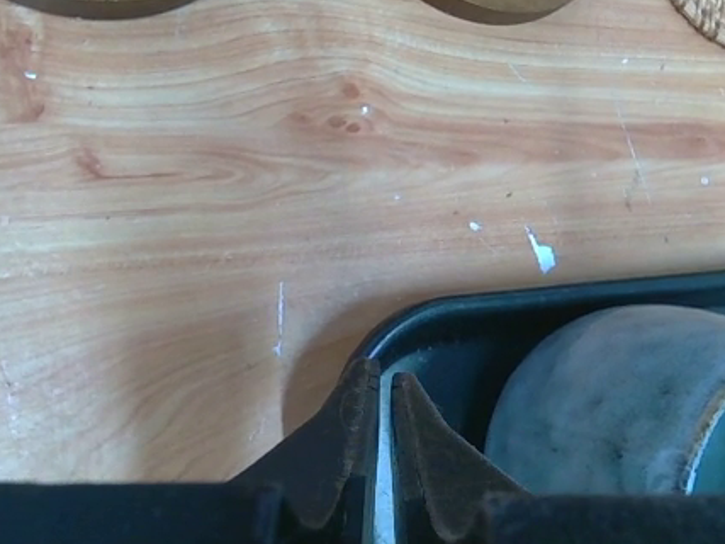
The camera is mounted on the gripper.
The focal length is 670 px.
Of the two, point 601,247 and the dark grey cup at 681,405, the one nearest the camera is the dark grey cup at 681,405.
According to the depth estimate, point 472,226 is 21.8 cm from the camera.
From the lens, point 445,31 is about 21.7 cm away.
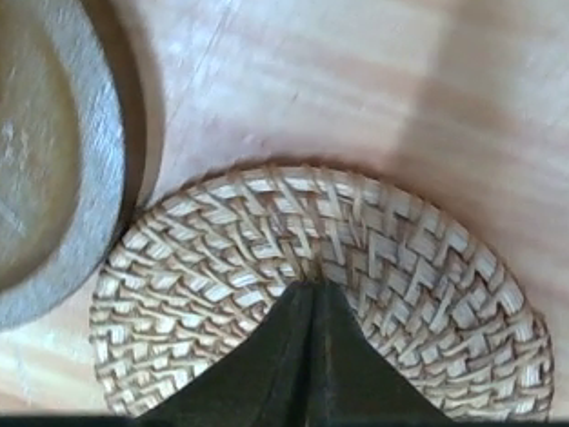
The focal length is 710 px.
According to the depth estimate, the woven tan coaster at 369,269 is 14.6 cm from the camera.
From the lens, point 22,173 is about 15.1 cm away.
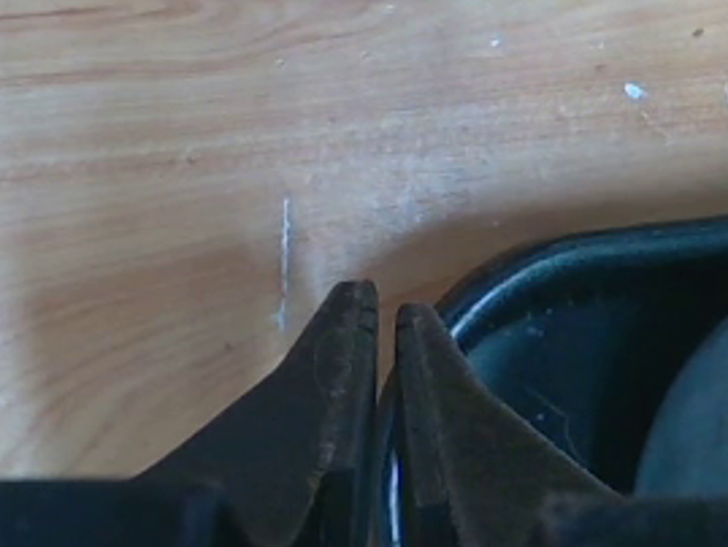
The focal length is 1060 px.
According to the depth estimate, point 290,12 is 17.1 cm from the camera.
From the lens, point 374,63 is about 17.6 cm away.
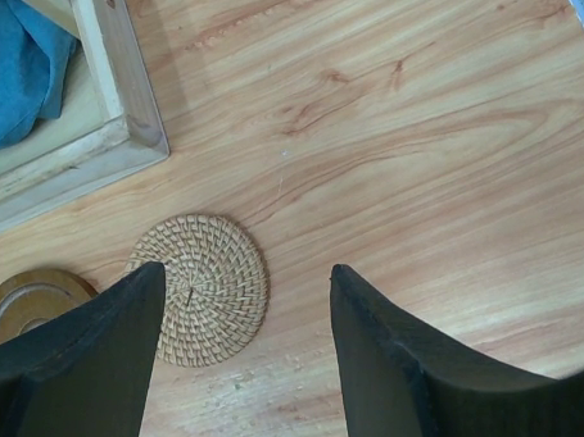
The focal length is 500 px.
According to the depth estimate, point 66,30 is 31.8 cm from the camera.
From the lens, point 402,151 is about 30.5 cm away.
